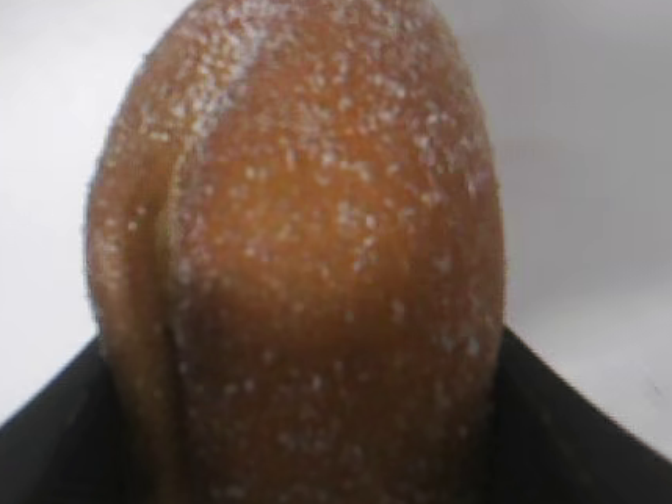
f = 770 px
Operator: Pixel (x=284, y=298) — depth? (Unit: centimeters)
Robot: 8.1cm
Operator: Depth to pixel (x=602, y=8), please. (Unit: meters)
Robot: 0.177m
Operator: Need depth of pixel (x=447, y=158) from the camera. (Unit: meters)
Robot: 0.088m
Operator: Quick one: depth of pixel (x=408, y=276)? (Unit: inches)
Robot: 3.3in
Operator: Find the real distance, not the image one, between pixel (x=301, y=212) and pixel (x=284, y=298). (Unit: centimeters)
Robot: 0.9cm
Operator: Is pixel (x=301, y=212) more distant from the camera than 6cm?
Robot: yes
